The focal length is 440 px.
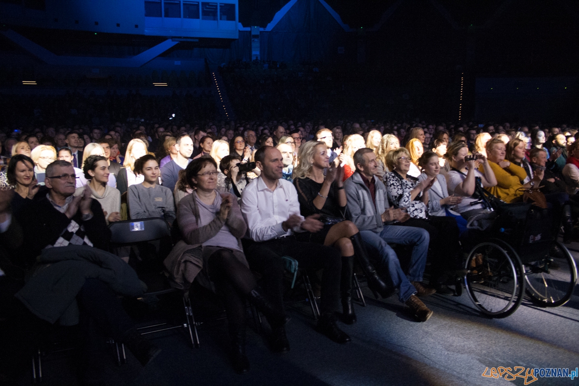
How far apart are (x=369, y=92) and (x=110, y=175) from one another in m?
17.2

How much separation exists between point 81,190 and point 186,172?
1111 millimetres

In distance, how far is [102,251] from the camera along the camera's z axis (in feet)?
8.53

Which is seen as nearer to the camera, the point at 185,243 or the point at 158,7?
the point at 185,243

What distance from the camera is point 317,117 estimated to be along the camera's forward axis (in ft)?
61.2

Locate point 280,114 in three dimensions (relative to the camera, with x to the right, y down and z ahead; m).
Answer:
(-0.36, -3.19, 17.70)

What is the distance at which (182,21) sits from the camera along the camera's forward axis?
22.4 metres

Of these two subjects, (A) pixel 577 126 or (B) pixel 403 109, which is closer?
(A) pixel 577 126

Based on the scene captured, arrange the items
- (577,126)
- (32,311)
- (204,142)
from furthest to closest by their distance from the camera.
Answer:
(577,126), (204,142), (32,311)

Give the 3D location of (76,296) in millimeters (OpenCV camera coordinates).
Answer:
(-1223, 598, 2508)

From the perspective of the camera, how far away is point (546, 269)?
10.7 ft

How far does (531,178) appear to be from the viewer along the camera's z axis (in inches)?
177

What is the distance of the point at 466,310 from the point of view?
131 inches

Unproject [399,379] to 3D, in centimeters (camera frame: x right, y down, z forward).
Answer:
(62, 104, 244)

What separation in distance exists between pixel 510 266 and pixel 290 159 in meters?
2.58

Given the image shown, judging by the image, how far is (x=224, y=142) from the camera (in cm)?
542

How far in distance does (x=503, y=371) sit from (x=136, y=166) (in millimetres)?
3245

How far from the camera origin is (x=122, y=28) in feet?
68.3

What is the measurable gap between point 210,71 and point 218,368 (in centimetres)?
1991

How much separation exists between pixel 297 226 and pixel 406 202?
1.15m

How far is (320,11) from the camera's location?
24.6 m

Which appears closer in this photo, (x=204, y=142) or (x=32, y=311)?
(x=32, y=311)

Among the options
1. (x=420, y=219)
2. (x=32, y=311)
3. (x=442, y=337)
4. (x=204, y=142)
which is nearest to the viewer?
(x=32, y=311)
